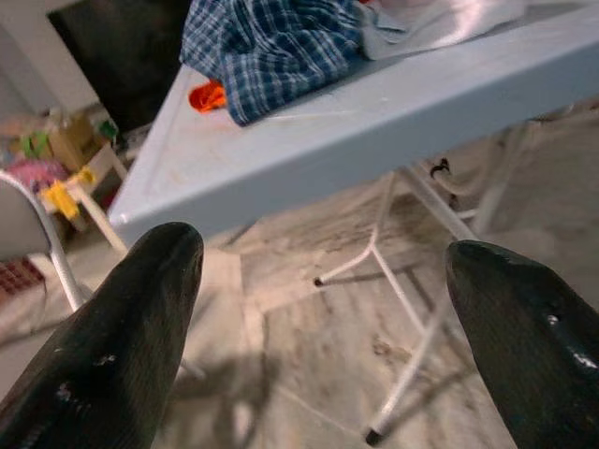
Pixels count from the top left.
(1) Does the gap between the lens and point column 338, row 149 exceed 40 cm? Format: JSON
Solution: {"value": false}
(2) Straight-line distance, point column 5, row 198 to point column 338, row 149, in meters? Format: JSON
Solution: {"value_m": 0.667}
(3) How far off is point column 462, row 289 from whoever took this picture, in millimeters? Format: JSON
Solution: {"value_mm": 95}
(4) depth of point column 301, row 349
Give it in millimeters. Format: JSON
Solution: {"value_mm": 1047}
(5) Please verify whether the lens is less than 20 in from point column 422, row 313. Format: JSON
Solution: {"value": false}
